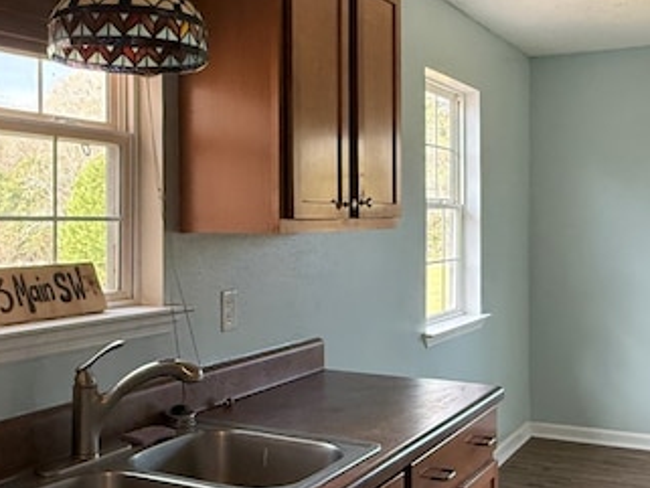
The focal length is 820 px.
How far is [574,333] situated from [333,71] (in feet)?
12.2

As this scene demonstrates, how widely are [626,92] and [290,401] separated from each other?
3.82 meters

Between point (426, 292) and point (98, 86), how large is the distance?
2253 mm

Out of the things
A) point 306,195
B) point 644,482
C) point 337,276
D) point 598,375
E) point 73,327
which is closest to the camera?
point 73,327

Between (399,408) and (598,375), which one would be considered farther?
(598,375)

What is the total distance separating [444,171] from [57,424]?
3026 millimetres

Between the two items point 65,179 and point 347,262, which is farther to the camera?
point 347,262

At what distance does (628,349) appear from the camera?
5338 mm

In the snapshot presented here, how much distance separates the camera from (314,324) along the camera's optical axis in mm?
2886

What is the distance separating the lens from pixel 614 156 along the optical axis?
17.5 feet

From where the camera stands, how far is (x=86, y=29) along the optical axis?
149 centimetres

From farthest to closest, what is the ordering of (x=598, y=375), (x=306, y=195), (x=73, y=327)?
1. (x=598, y=375)
2. (x=306, y=195)
3. (x=73, y=327)

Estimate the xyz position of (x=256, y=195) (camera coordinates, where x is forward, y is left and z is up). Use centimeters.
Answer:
(210, 18, 12)

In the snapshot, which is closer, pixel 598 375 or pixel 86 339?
pixel 86 339

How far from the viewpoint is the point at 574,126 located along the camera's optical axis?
543 cm

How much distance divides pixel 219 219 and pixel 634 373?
4.00 metres

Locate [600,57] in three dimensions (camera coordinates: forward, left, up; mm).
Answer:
(5327, -1759, 1194)

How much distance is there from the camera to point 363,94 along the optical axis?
2.48m

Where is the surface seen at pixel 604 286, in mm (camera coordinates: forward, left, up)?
(5396, -1804, -274)

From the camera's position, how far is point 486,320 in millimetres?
4657

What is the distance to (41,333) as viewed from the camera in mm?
1744

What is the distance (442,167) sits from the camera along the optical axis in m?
4.39

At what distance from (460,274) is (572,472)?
51.8 inches
